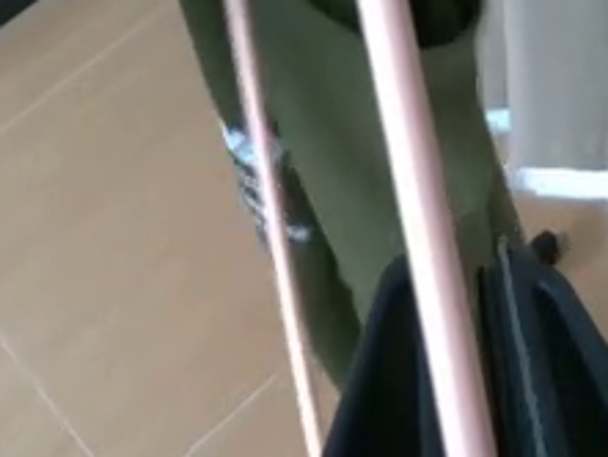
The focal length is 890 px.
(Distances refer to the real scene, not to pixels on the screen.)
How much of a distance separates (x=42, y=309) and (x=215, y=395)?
0.334 metres

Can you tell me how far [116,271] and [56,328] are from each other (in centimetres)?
12.4

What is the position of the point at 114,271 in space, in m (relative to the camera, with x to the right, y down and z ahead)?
(-0.286, 0.068, 1.417)

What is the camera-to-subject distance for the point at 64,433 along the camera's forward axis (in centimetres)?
128.7

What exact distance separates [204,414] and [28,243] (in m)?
0.452

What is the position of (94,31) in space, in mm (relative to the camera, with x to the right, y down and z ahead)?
(-372, -352, 1716)

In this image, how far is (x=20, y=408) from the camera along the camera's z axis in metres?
1.327

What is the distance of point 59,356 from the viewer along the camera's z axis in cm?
136.0

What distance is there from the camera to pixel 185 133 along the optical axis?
5.009ft

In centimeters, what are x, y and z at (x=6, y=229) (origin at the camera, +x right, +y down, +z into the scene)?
(-47.5, 0.6, 152.1)

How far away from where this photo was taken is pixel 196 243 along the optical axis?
4.595ft

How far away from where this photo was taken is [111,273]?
55.71 inches

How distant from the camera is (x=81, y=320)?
1.384 m

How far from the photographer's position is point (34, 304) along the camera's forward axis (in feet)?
4.674

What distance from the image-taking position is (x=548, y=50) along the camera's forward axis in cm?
99.4
